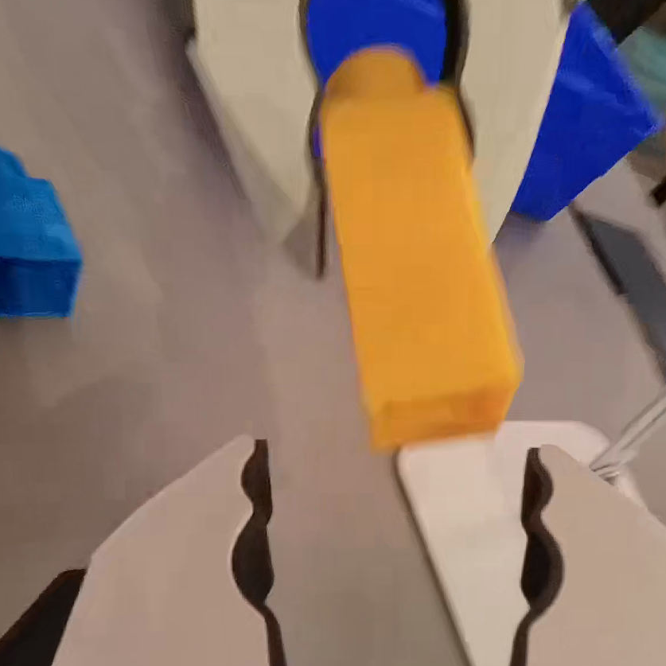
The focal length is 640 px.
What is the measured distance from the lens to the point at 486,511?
0.961 feet

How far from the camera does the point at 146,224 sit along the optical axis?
1.042 ft

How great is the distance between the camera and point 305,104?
0.158 m

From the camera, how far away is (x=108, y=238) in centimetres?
30.1

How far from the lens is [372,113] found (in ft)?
0.526

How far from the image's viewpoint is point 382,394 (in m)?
0.125

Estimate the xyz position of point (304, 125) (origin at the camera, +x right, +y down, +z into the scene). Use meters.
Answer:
(-0.005, -0.043, 0.159)

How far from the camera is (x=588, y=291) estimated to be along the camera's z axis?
0.499 meters

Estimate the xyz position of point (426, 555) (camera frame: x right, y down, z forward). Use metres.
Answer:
(0.041, 0.098, 0.263)

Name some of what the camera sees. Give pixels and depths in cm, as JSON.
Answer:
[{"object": "single blue mega block", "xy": [10, 237], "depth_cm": 23.8}, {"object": "white plate", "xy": [461, 514], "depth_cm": 28.5}]

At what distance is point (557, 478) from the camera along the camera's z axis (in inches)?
4.23
